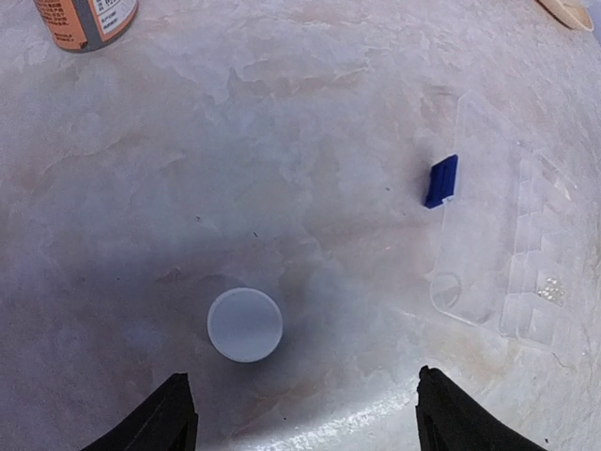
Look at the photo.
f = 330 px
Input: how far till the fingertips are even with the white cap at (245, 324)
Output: Roughly 2.8 centimeters.
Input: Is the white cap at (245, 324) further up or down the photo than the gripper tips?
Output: Up.
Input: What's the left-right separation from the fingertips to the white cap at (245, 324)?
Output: Left: 2.2 centimeters.
